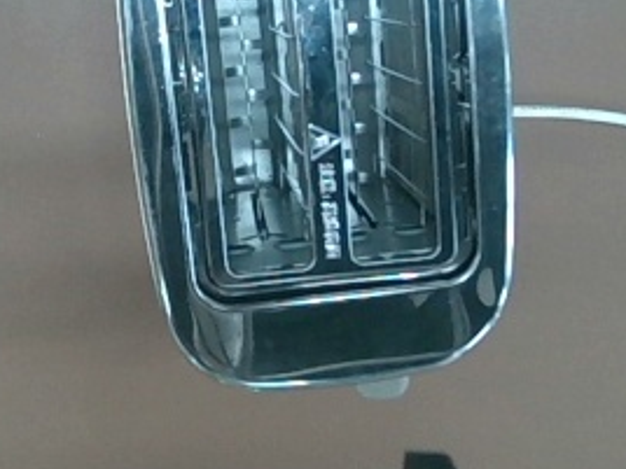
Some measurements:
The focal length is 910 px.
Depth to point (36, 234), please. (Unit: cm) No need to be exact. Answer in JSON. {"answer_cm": 54}
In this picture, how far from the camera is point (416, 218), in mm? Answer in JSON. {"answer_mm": 420}
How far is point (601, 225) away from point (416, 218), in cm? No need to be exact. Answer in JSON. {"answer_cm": 22}
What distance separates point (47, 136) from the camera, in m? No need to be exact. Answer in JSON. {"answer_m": 0.53}
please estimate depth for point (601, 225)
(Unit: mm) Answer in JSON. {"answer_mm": 590}
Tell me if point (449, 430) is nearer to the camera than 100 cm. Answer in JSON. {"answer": true}
